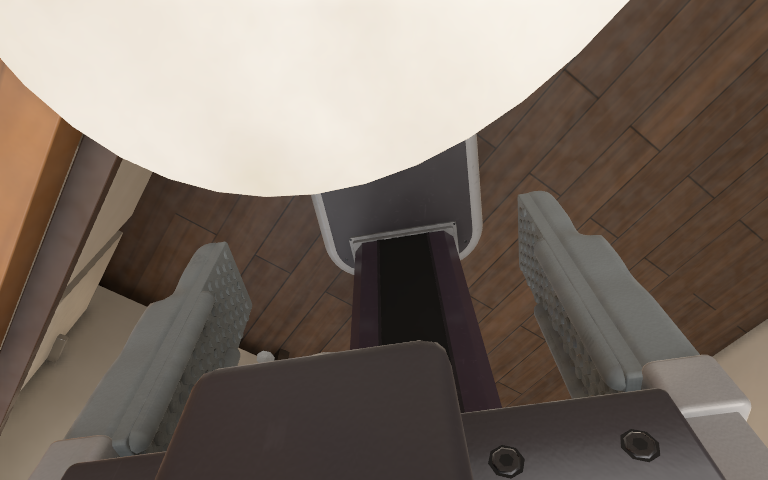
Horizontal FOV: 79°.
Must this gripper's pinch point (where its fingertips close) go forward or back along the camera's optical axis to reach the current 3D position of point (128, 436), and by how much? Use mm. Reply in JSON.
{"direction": "back", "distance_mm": 66}

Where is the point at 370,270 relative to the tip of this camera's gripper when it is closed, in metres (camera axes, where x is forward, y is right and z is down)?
(0.884, -0.028, 0.064)

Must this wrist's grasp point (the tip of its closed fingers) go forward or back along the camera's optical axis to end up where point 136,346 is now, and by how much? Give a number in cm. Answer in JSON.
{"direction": "back", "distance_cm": 4.4}

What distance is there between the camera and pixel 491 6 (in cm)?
27.5

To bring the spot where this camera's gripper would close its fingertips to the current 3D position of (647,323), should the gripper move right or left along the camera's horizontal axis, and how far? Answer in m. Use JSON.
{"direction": "right", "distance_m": 0.055}

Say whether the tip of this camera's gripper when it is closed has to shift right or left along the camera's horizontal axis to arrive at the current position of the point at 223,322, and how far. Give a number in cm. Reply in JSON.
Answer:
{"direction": "left", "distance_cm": 4.6}

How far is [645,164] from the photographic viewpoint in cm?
134.1

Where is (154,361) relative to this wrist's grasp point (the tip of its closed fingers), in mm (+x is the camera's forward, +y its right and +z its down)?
(-49, -51, 24)

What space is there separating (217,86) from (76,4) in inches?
3.39

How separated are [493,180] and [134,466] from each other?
4.429 ft

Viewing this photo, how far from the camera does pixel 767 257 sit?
152.2 cm

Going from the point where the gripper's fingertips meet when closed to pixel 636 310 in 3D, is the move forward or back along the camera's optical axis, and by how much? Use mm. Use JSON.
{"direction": "back", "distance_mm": 62}

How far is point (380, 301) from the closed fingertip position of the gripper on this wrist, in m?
0.793

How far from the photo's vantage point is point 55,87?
294mm

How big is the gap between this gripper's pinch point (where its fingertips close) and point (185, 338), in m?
0.066

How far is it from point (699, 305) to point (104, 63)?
1874 mm

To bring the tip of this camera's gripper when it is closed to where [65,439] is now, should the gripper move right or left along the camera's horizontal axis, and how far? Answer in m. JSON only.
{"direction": "left", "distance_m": 0.060}

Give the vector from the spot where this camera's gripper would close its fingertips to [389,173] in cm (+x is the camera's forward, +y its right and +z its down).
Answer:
(17.1, 0.6, -5.1)

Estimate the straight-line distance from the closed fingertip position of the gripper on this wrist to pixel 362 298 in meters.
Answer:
0.813

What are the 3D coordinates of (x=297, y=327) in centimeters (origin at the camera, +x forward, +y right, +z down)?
(164.0, -30.4, 30.7)
